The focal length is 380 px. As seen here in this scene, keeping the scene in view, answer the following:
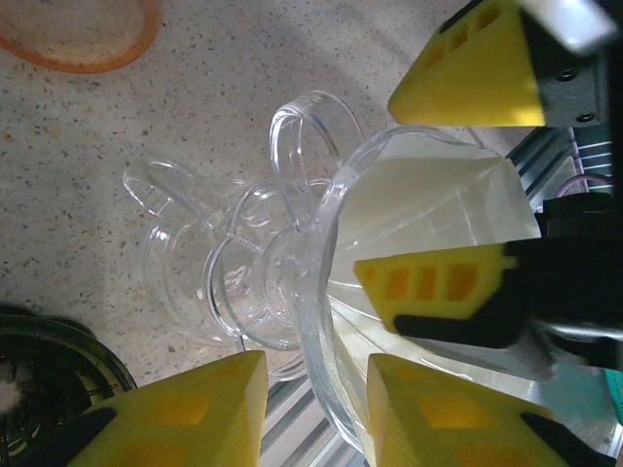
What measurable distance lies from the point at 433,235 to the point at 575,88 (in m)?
0.071

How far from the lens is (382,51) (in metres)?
0.360

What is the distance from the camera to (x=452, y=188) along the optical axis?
134 millimetres

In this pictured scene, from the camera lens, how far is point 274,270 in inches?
11.13

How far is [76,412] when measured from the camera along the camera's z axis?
0.201 metres

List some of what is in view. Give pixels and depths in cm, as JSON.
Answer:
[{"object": "coffee filter", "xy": [428, 208], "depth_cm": 14.1}, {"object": "dripper", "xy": [242, 282], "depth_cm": 26.9}]

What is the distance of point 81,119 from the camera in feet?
0.707

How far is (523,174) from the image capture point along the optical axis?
0.511 metres

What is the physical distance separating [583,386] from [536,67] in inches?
25.37

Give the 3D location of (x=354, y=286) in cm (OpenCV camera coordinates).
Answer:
(1.9, 2.3, 16.7)

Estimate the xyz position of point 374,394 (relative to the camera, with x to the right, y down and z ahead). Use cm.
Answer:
(1.4, 3.6, 8.3)

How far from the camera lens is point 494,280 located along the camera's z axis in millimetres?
90

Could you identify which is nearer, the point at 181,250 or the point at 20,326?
the point at 20,326

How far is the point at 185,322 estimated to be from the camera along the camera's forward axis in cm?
24.6

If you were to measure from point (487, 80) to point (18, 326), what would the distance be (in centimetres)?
19.2

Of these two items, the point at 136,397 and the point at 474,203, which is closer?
the point at 136,397

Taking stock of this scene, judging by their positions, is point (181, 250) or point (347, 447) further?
point (347, 447)

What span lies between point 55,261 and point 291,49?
22.5cm
